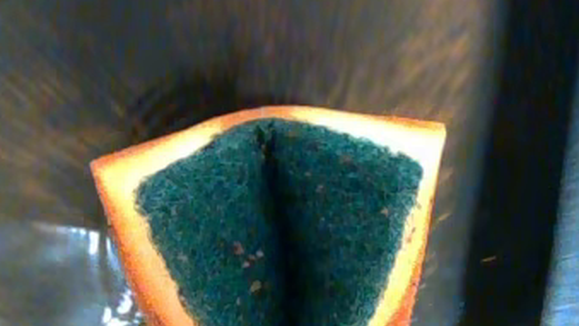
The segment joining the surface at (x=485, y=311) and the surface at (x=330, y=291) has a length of eleven centimetres.
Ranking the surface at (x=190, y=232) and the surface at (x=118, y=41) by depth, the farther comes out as the surface at (x=118, y=41).
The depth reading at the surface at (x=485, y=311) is seventeen centimetres.
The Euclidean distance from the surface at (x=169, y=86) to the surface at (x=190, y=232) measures nine centimetres.
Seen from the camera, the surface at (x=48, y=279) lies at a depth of sixteen centimetres.
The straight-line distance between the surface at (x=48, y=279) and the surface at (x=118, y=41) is seven centimetres.
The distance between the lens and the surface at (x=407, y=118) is seventeen centimetres.
